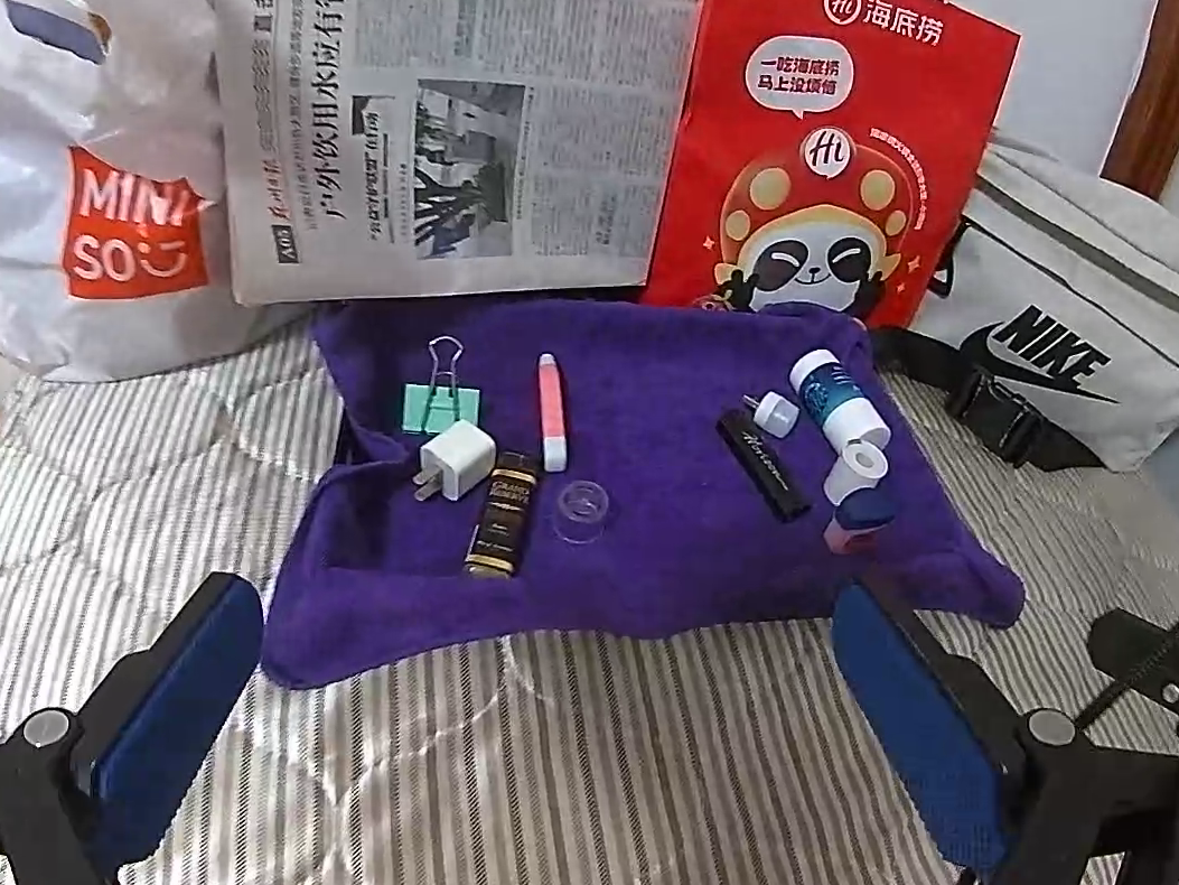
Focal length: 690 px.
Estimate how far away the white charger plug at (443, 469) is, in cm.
34.5
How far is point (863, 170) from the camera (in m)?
0.402
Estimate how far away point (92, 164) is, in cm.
29.0
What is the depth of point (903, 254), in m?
0.447
